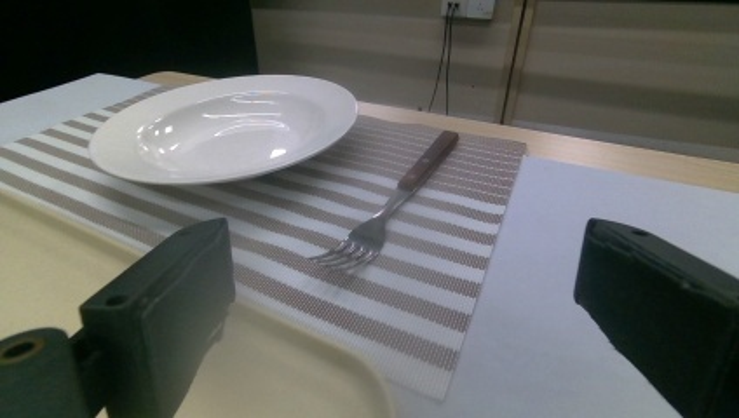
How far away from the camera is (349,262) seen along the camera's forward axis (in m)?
0.222

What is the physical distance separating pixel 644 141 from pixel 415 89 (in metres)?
0.804

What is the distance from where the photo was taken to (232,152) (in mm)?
325

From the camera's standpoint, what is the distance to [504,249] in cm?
22.7

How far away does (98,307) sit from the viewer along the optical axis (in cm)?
5.6

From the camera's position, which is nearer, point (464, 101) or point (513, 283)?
point (513, 283)

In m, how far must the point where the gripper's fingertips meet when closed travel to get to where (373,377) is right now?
0.073

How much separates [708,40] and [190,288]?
1.507 meters

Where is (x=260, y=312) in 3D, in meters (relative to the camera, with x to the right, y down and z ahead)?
(-0.051, 0.049, 0.177)

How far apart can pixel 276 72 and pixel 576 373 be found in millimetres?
1671

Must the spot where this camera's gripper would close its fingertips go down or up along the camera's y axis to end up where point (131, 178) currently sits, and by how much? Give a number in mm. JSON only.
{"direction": "up", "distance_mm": 25}

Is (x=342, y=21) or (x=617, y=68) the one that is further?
(x=342, y=21)

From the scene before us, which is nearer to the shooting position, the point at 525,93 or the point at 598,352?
the point at 598,352

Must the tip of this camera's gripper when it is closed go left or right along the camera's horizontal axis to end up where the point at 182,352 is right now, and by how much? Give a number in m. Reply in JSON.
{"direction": "left", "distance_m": 0.042}

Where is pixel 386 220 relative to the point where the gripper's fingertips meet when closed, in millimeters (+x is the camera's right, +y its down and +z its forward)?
(3, 1, 140)

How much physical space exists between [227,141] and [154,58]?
2.620 ft

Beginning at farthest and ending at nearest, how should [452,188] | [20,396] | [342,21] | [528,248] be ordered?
[342,21]
[452,188]
[528,248]
[20,396]

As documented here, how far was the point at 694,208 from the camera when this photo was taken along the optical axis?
0.255 metres

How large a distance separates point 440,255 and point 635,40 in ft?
4.322

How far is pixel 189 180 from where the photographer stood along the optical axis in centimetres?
23.8

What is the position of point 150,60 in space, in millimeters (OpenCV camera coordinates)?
(-544, -371, 938)

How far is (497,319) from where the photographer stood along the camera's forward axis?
187 mm

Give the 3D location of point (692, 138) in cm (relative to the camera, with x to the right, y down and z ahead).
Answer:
(104.1, -22.5, 120.8)

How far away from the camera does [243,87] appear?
0.391m

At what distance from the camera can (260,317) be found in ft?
0.583

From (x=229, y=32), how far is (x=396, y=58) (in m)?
0.591

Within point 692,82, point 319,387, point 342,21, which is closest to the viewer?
point 319,387
